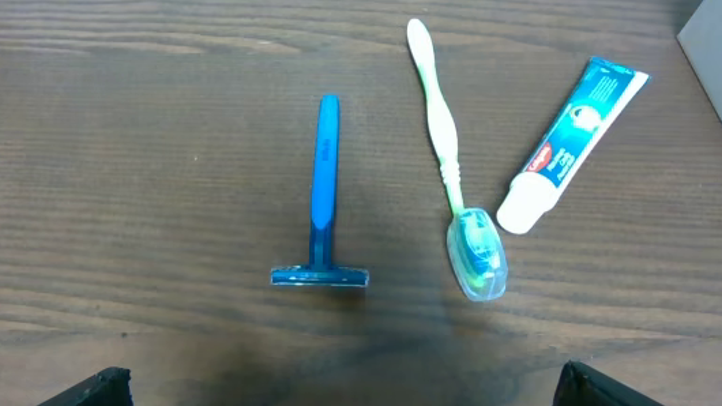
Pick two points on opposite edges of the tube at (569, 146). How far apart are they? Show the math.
True size ≈ 2.2 cm
Endpoints: (547, 131), (585, 158)
Apparent size = √((585 − 547)² + (158 − 131)²) = 47 px
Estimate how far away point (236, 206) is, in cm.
22.1
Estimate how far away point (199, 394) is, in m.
0.177
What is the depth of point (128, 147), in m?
0.241
